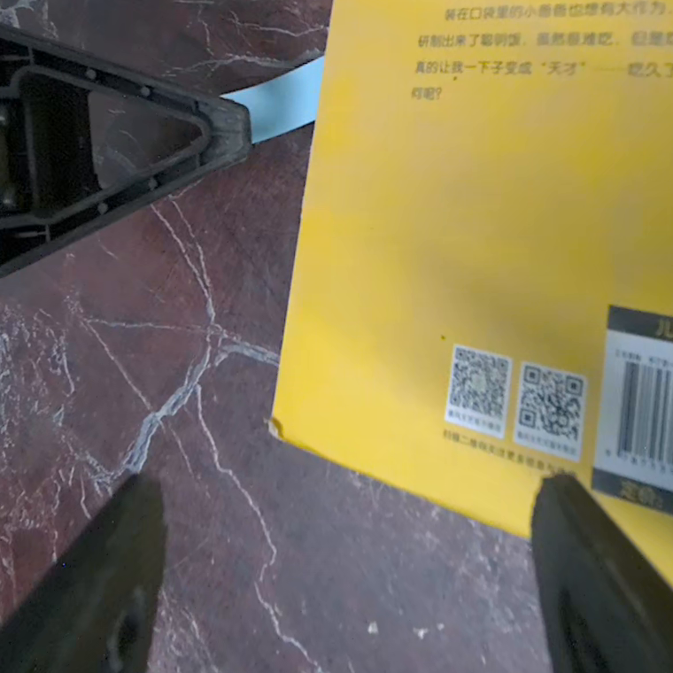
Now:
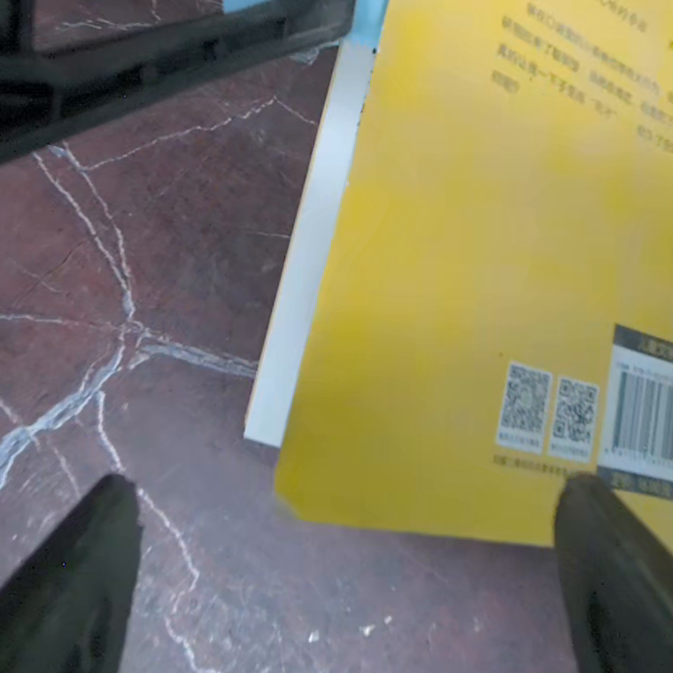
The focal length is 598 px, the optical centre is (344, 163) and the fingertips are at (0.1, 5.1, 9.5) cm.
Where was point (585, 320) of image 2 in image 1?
[562, 304]
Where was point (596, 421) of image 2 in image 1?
[586, 415]
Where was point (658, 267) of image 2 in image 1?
out of view
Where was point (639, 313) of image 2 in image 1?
[651, 290]
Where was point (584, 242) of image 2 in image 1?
[546, 215]
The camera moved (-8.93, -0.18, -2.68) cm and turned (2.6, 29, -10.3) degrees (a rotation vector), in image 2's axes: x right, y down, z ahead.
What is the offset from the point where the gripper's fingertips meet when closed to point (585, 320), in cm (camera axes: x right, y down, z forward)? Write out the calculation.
Same point in image 1: (562, 304)
Lens distortion: small
With the camera's turn undone = (562, 304) rotated by (-2.6, -29, 10.3) degrees = (222, 336)
Parallax in x = 222 − 585 = -363 px
Pixels from centre = 222 − 344 = -122 px
Depth = (focal length × move right − pixels from centre × move ahead) / parallax = (598 × (-8.93) − (-122) × (-2.68)) / (-363) = (-5340.14 − 326.96) / (-363) = -5667.1 / (-363) = 15.6 cm
Right of the camera ≈ 6.3 cm
Down from the camera ≈ 3.8 cm
Offset = (right, down, depth) − fingertips = (6.3, 3.8, 15.6) − (0.1, 5.1, 9.5) = (6.2, -1.3, 6.1) cm
Would closing now pinch that exact spot? no
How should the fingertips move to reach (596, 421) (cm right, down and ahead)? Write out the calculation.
Same point in image 1: (586, 415)
Lens distortion: small
With the camera's turn undone = (586, 415) rotated by (-2.6, -29, 10.3) degrees = (225, 446)
Parallax in x = 225 − 596 = -371 px
Pixels from centre = 225 − 344 = -119 px
Depth = (focal length × move right − pixels from centre × move ahead) / parallax = (598 × (-8.93) − (-119) × (-2.68)) / (-371) = (-5340.14 − 318.92) / (-371) = -5659.06 / (-371) = 15.3 cm
Right of the camera ≈ 6.5 cm
Down from the camera ≈ 6.2 cm
Offset = (right, down, depth) − fingertips = (6.5, 6.2, 15.3) − (0.1, 5.1, 9.5) = (6.4, 1.1, 5.8) cm
Would closing now pinch that exact spot? no
